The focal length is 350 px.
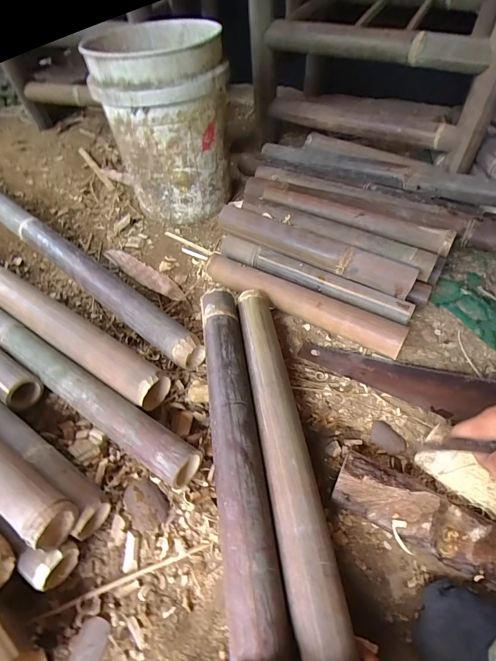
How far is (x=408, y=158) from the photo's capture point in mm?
970

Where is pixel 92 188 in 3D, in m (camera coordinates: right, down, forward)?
(-0.467, -0.428, 1.058)

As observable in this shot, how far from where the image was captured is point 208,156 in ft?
2.642

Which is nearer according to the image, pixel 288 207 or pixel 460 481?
pixel 460 481

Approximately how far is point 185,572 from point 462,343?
0.586 m

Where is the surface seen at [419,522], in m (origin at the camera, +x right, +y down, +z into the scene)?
(0.209, 0.234, 0.428)

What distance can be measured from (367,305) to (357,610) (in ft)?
1.504

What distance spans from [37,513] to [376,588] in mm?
400

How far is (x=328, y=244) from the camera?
2.252 feet

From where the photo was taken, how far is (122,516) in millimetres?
470

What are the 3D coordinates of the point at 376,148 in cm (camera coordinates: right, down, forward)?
(35.3, -50.0, 96.6)

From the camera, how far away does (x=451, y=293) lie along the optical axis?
0.713 meters

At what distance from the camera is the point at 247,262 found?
0.776 meters

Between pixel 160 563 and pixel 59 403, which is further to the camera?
pixel 59 403

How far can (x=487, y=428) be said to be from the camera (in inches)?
13.20

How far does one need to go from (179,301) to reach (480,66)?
924mm

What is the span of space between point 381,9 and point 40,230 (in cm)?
123.8

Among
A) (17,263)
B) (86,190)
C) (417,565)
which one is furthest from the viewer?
(86,190)

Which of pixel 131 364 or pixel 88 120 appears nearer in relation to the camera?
pixel 131 364

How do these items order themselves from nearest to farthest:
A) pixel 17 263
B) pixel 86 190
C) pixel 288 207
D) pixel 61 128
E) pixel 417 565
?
pixel 417 565, pixel 288 207, pixel 17 263, pixel 86 190, pixel 61 128

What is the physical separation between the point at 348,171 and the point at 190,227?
0.442 meters

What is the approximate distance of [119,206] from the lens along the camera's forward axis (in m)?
0.982

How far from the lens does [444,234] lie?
68.1 centimetres
